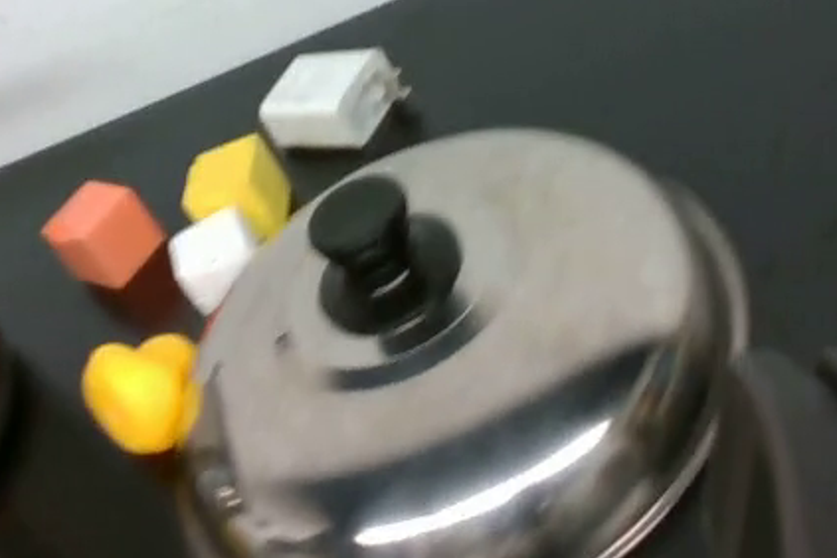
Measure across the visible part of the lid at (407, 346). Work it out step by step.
Actual size ≈ 19.7 cm
Opposite edges: (202, 346), (744, 346)
Apparent size = 744 - 202 = 542 px
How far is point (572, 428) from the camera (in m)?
0.365
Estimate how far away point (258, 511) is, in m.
0.394
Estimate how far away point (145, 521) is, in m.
0.450
